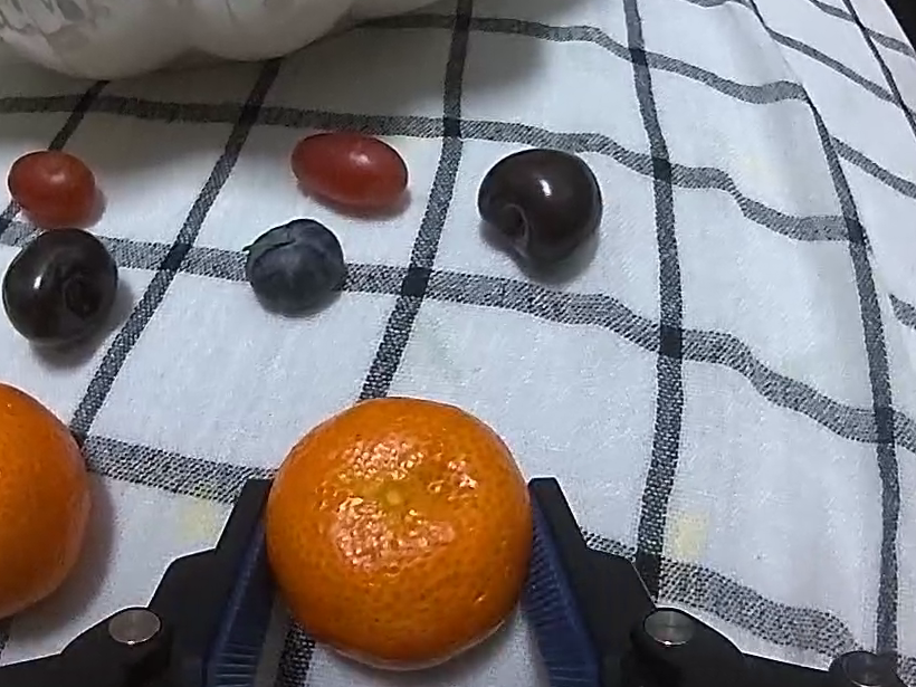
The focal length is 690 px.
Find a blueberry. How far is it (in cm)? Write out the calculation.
Position in the image: (293, 264)
Opposite edges: (253, 288), (340, 244)
Size in the image = √((340 - 253)² + (288 - 244)²) = 97 px
Physical size ≈ 2.2 cm
Depth = focal length × physical size / size in the image = 690 × 2.2 / 97 = 15.6 cm
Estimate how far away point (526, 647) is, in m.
0.114
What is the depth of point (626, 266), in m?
0.159
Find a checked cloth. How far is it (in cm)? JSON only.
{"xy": [809, 385], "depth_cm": 13.7}
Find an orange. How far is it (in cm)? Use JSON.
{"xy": [399, 516], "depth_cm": 9.2}
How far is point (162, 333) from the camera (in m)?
0.153
